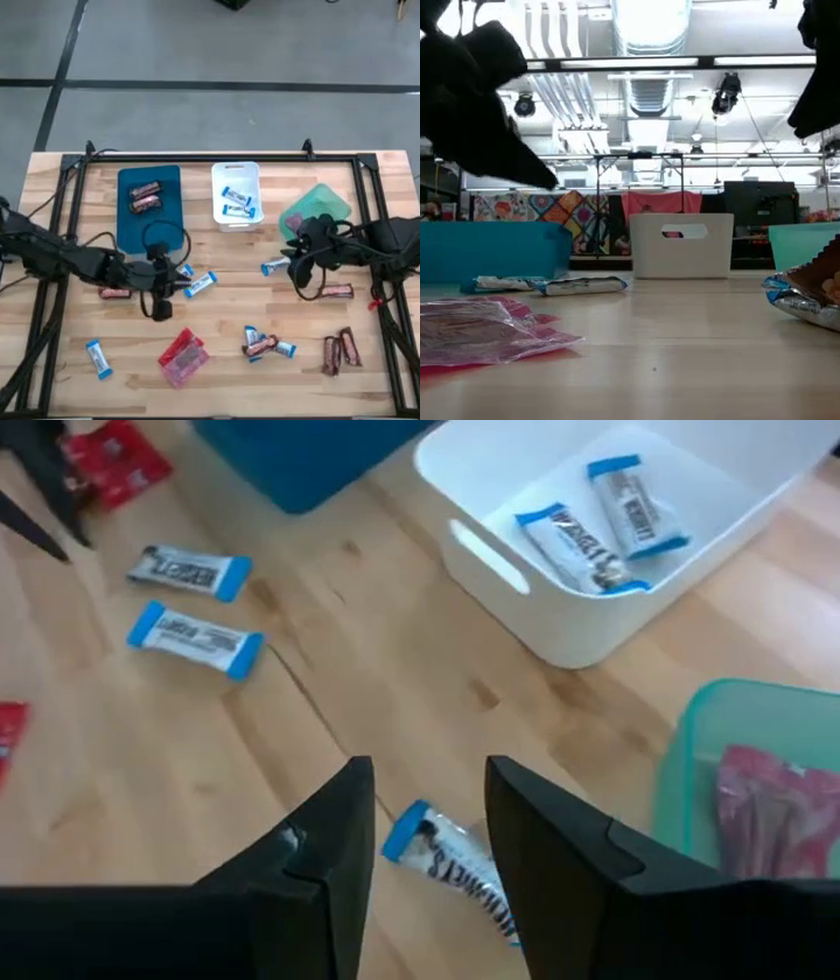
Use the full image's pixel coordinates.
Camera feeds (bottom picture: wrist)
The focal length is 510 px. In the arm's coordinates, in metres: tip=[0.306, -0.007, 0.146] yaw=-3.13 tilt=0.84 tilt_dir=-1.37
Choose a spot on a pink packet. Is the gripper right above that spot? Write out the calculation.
Pink packet: at (774, 809)
Going straight down, the gripper lands at: (481, 871)
Offset right in the image ≈ 0.131 m
Offset up in the image ≈ 0.024 m
Image right, in the arm's axes = (cos(yaw), sin(yaw)) = (cos(-3.13), sin(-3.13)) = (-1.000, -0.012)
Image up, in the arm's axes = (-sin(yaw), cos(yaw)) = (0.012, -1.000)
Move = offset right * image right + offset up * image up = 0.131 * (-1.000, -0.012) + 0.024 * (0.012, -1.000) = (-0.131, -0.026) m
Goal = tip + move = (0.306, -0.007) + (-0.131, -0.026) = (0.175, -0.033) m
Distance to move = sqrt((-0.131)^2 + (-0.026)^2) = 0.134 m
Lined up (within 0.02 m)? 0.134 >= 0.02, so no
